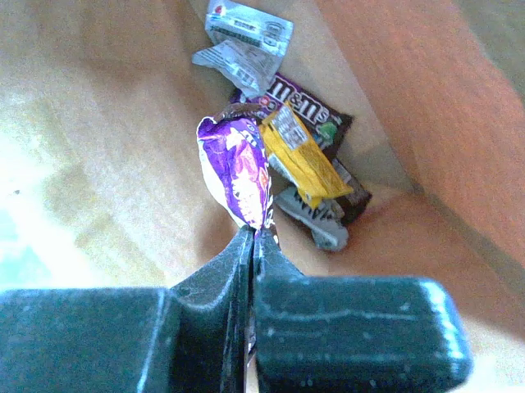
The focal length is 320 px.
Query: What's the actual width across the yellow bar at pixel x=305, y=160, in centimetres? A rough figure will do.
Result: I'd estimate 5 cm.
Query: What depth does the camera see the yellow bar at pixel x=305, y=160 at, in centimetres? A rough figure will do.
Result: Roughly 32 cm from the viewpoint.
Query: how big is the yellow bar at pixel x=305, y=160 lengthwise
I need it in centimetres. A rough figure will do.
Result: around 10 cm
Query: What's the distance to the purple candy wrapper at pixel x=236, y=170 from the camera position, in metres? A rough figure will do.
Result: Roughly 0.14 m from the viewpoint.
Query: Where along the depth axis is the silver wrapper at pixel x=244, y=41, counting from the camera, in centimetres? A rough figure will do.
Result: About 34 cm.
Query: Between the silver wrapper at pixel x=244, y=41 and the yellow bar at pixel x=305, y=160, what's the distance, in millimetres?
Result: They're about 141 mm apart.
